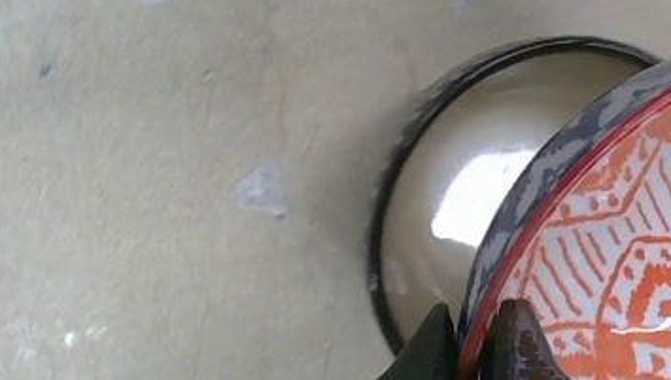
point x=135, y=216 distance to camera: 10 inches
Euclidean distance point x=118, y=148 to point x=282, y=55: 2 inches
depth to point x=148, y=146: 10 inches
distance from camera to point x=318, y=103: 10 inches
